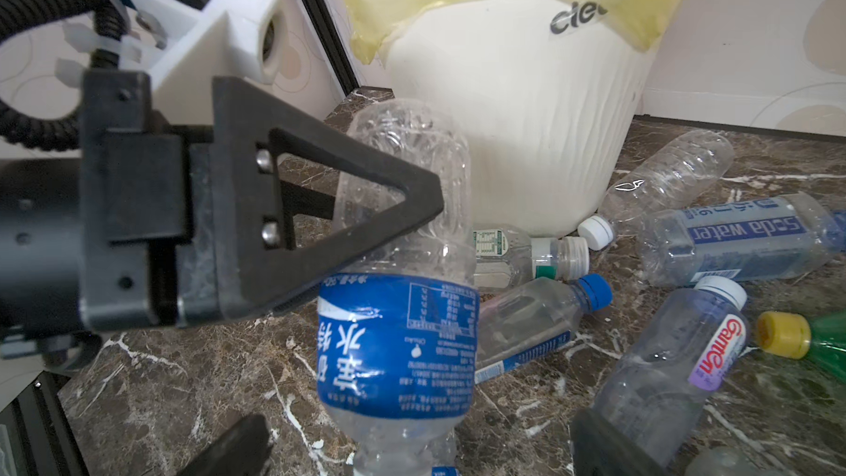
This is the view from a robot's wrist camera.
For the arm to point straight at the Pocari Sweat bottle at (397, 308), its up/down shift in the gripper's own frame is 2.0 cm up.
From the end effector fingertips to the white cap at (725, 287) it is 29.2 cm.
Counting only the direction the gripper points, the blue-labelled bottle at (777, 236) is ahead of the jaw tips by 16.1 cm.
To grasp the blue-labelled bottle at (777, 236), the jaws have to slide right.
